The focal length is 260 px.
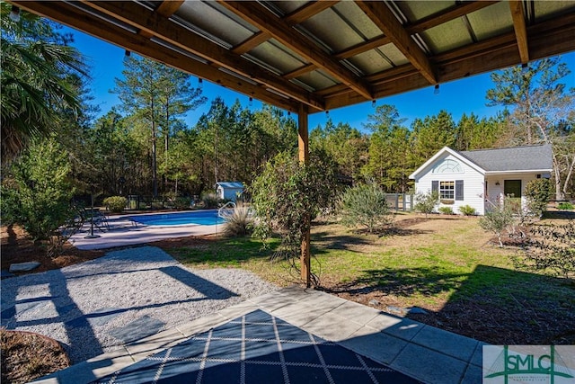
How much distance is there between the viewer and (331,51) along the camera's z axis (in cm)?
290

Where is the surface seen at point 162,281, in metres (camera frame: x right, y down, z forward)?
(-2.29, 1.62, 4.77)

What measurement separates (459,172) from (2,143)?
17.8m

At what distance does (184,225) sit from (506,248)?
475 inches

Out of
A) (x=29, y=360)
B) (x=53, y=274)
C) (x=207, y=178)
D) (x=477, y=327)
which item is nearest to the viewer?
(x=29, y=360)

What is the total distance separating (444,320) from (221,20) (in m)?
4.04

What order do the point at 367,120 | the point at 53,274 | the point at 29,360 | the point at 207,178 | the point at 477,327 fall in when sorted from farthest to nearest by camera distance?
the point at 367,120 → the point at 207,178 → the point at 53,274 → the point at 477,327 → the point at 29,360

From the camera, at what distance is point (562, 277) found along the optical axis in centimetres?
464

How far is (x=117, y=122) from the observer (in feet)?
79.4

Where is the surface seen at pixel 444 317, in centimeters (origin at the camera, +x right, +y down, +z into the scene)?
(193, 155, 322)

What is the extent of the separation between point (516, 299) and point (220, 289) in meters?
4.46

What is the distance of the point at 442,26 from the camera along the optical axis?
249cm

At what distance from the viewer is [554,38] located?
8.11 feet

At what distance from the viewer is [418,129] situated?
3152 centimetres

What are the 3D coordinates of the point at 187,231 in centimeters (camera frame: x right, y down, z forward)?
(-403, 159, 1052)

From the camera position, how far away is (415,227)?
10.7 m

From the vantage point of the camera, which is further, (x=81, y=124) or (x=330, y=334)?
(x=81, y=124)

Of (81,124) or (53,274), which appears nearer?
(53,274)

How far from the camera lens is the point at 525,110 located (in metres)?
23.1

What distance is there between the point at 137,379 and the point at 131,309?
5.63 feet

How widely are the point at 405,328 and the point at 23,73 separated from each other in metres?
6.37

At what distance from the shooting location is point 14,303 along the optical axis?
3.76m

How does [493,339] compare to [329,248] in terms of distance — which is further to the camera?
[329,248]
